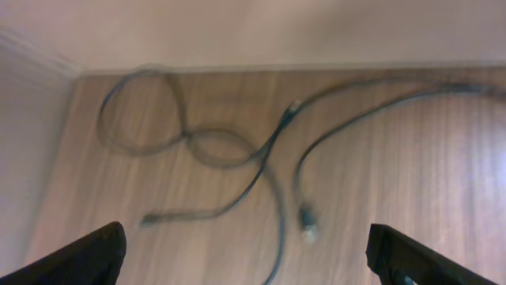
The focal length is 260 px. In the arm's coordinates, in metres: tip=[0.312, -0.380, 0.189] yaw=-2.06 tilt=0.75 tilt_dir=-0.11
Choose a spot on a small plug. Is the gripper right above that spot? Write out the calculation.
Small plug: pixel (306, 216)
Spot straight below the gripper: (311, 219)
Gap right in the image ≈ -0.005 m
Gap up in the image ≈ 0.003 m
Image right, in the arm's axes = (cos(yaw), sin(yaw)) = (cos(-2.06), sin(-2.06)) = (-0.470, -0.883)
Image up, in the arm's axes = (-sin(yaw), cos(yaw)) = (0.883, -0.470)
Move = gap right × image right + gap up × image up = -0.005 × (-0.470, -0.883) + 0.003 × (0.883, -0.470) = (0.005, 0.003) m
New position = tip + move = (0.312, -0.380) + (0.005, 0.003) = (0.317, -0.377) m
Length of the move = √(0.005² + 0.003²) = 0.006 m
Lined up (within 0.02 m)? 0.006 < 0.02, so yes
